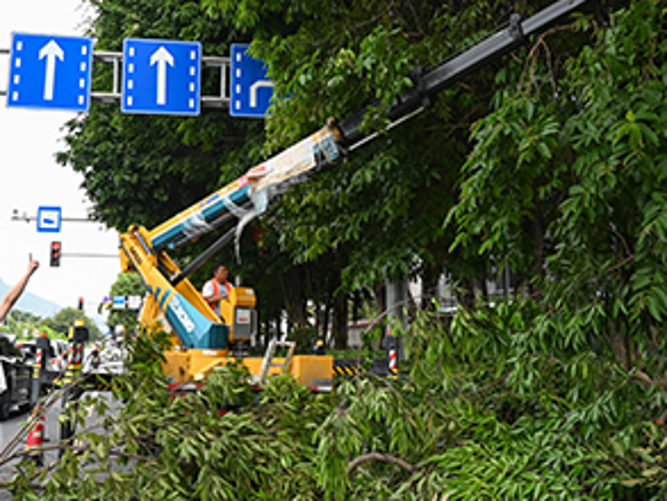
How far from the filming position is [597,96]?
681 cm

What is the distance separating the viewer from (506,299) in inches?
307

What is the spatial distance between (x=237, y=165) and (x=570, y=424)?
12.0 m

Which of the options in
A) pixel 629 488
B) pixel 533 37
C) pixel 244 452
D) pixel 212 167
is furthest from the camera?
pixel 212 167

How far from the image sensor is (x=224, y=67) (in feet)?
49.5

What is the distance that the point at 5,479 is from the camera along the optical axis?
975 cm

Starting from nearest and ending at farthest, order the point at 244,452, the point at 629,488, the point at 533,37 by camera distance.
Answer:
1. the point at 629,488
2. the point at 244,452
3. the point at 533,37

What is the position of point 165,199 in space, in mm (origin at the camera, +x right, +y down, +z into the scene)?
(-3718, -1151, 20098)

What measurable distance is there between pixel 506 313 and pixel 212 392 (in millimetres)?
3530

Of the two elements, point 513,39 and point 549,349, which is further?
point 513,39

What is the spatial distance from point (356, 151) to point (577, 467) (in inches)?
273

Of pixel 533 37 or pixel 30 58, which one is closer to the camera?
pixel 533 37

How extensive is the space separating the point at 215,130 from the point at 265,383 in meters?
8.96

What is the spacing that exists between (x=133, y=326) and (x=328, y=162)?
4963 millimetres

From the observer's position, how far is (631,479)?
5.60 m

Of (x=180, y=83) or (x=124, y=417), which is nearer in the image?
(x=124, y=417)

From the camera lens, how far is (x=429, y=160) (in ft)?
40.0

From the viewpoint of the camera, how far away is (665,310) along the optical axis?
6.22 meters

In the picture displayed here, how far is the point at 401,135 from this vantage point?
38.4 feet

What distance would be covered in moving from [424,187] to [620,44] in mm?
5662

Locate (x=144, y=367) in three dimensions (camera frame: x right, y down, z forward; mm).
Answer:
(-1962, 1207, 9634)

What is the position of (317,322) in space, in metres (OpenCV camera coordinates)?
(-0.62, 2.82, 36.27)

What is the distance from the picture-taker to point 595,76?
7049 mm
